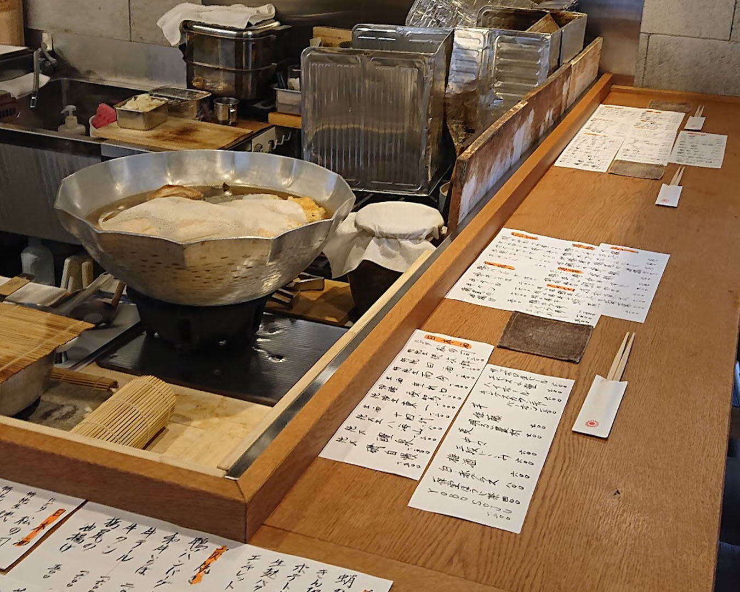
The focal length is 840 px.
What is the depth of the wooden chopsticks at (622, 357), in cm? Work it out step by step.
Opposite edges: (634, 332), (612, 381)
True span ≈ 10.0 cm
Span in the image = √((634 − 612)² + (381 − 332)²) = 54 px
Depth = focal length × true span / span in the image = 840 × 10.0 / 54 = 155.6 cm
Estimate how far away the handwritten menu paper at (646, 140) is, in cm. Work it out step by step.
Opposite edges: (615, 159), (684, 114)
True span ≈ 31.6 cm
Span in the image = √((684 − 615)² + (159 − 114)²) = 82 px
Depth = focal length × true span / span in the image = 840 × 31.6 / 82 = 323.7 cm
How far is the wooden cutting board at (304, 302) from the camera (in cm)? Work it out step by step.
Opposite edges: (266, 302), (349, 317)
True span ≈ 22.4 cm
Span in the image = √((349 − 266)² + (317 − 302)²) = 84 px
Depth = focal length × true span / span in the image = 840 × 22.4 / 84 = 224.0 cm
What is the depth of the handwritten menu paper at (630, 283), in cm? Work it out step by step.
Opposite edges: (591, 272), (658, 285)
True span ≈ 16.2 cm
Span in the image = √((658 − 591)² + (285 − 272)²) = 68 px
Depth = focal length × true span / span in the image = 840 × 16.2 / 68 = 200.1 cm
